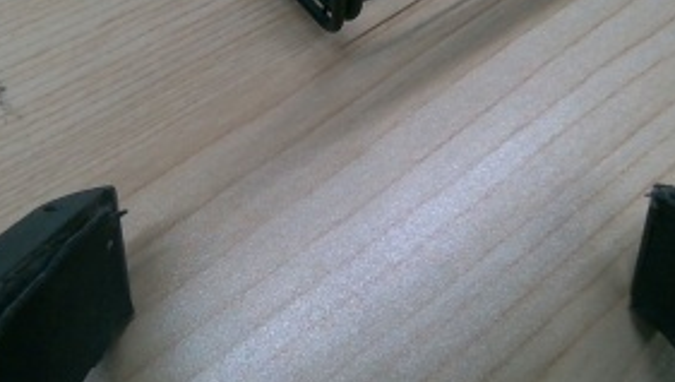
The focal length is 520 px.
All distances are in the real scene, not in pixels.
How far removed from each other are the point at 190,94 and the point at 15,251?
0.206 ft

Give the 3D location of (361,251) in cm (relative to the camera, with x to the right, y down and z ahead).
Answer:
(0.5, 1.2, 10.3)

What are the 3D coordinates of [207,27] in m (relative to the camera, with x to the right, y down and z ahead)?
(-0.032, -0.040, 0.126)

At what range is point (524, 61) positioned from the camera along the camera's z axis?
123mm

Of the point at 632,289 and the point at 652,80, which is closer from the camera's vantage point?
the point at 632,289

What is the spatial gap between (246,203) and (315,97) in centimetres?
3.0

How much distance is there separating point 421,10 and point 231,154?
60 millimetres

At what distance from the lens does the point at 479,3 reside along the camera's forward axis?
0.428 feet

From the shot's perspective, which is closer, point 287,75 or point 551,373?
point 551,373

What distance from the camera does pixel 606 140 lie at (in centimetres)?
11.4

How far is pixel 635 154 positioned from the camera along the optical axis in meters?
0.112

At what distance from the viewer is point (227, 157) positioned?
111 mm

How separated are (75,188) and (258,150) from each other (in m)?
0.039

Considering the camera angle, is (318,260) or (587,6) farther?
(587,6)

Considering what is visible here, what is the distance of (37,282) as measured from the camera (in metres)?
0.062

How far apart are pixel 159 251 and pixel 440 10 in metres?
0.087

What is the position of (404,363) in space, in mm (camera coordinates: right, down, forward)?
(12, 31, 94)

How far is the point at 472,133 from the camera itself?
114 millimetres

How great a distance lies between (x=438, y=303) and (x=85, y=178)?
77mm

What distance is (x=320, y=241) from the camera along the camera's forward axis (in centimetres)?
10.4

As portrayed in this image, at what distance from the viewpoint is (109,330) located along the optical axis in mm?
81
